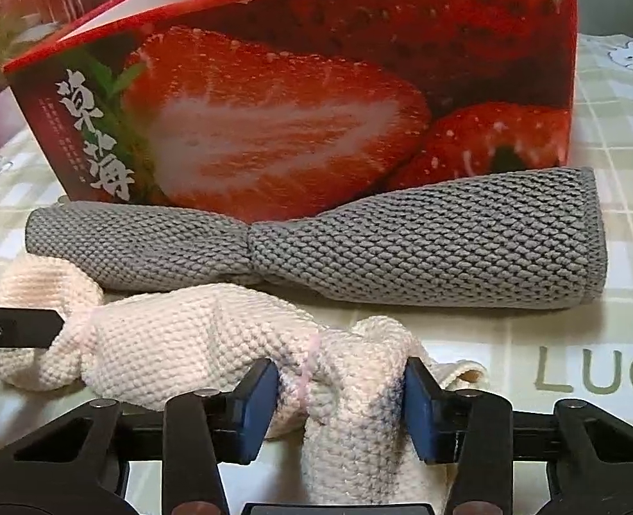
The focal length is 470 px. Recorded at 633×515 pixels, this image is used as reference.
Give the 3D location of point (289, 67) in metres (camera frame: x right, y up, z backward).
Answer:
(-0.012, 0.079, -0.190)

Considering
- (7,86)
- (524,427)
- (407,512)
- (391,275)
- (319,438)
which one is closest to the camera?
(407,512)

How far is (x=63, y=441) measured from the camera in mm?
75

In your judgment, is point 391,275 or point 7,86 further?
point 7,86

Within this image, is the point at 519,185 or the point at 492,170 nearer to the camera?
the point at 519,185

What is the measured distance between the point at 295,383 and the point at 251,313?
31 mm

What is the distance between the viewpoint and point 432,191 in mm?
183

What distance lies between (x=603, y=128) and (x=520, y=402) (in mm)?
211

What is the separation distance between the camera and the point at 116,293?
0.797 feet

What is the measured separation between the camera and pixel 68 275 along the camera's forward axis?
0.228 m

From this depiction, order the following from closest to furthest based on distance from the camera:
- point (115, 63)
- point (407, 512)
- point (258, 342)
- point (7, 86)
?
1. point (407, 512)
2. point (258, 342)
3. point (115, 63)
4. point (7, 86)

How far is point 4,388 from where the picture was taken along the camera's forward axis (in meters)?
0.221

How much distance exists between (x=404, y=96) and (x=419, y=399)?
12.7cm

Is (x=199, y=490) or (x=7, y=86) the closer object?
(x=199, y=490)

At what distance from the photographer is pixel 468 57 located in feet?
0.542

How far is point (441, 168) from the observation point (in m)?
0.206

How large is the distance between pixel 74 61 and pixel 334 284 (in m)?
0.180

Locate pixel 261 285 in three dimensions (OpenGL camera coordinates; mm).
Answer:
(-26, -13, -223)

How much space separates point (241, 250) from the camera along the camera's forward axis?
216 mm

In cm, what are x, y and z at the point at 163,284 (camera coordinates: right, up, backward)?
(-7.4, -1.3, -22.5)

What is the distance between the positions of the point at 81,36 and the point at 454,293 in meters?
0.217

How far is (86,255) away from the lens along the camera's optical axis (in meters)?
0.233

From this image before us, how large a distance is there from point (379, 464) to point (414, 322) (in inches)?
3.30
